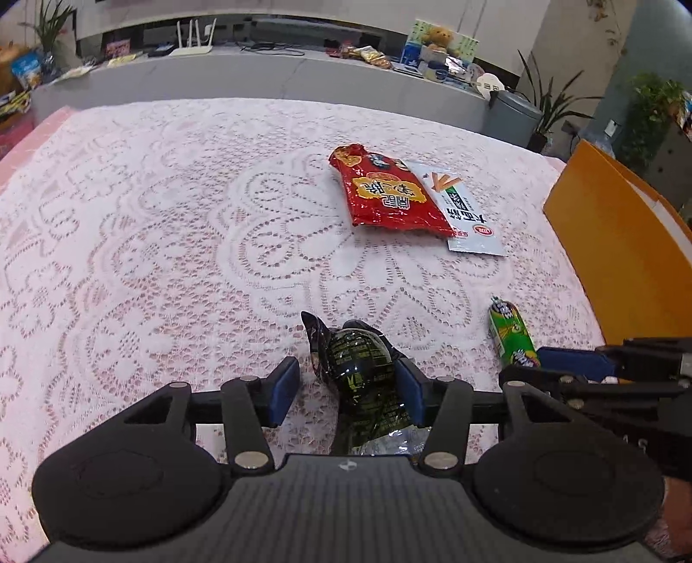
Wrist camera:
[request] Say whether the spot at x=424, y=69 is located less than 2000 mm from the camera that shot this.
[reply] Yep.
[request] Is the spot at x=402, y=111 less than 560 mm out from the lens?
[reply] Nope.
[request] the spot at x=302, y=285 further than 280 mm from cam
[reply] Nope.
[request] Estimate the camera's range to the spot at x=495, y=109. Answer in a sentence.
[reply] The camera sees the spot at x=495, y=109 at a depth of 1238 mm.
